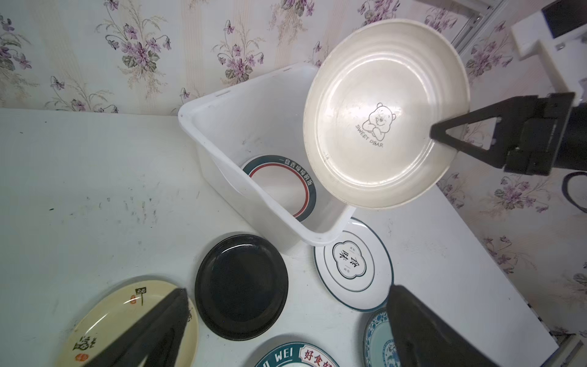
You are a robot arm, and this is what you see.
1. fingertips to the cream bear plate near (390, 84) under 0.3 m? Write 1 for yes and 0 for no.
1
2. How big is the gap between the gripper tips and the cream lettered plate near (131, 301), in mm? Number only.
320
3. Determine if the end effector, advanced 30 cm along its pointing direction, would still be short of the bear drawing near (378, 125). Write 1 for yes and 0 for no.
0
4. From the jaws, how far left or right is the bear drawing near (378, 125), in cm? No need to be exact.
12 to the right
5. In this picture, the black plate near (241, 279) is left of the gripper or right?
left
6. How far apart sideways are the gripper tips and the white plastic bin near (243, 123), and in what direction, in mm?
101 to the left
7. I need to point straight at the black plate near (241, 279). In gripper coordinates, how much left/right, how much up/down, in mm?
79 to the left, then 211 down
